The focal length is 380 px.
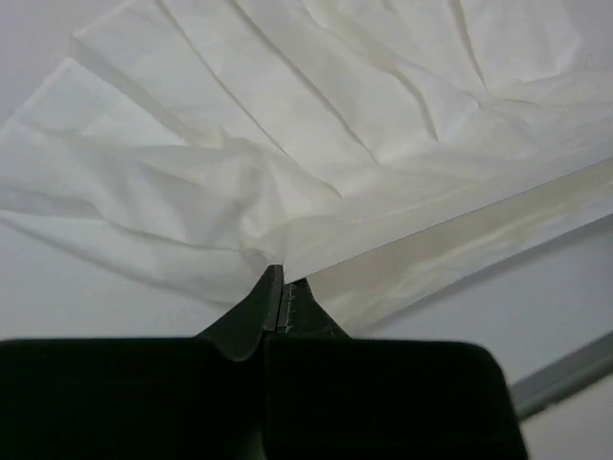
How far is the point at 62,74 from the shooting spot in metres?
0.288

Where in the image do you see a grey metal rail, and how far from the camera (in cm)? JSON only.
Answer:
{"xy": [564, 379], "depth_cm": 33.6}

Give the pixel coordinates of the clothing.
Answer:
[286,125]

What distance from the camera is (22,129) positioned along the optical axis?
0.283m

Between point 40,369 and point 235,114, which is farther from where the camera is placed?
point 235,114

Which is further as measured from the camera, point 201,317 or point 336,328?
point 201,317

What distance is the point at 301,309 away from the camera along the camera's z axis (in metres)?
0.099

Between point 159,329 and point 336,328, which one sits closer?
point 336,328

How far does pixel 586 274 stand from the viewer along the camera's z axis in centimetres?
34.2

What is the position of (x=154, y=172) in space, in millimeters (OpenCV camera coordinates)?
(-113, -47, 293)

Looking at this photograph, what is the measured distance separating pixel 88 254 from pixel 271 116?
0.182 m

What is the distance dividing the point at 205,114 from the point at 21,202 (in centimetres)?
15.4

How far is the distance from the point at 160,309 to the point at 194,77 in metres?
0.189

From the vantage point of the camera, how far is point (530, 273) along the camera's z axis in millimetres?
334

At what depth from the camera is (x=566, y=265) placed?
33.9 cm

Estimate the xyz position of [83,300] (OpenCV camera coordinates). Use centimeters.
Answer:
(-16.9, 5.2, 29.3)

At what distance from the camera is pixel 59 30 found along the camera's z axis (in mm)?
288

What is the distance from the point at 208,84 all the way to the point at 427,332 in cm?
27.5

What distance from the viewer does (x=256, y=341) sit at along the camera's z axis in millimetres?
77
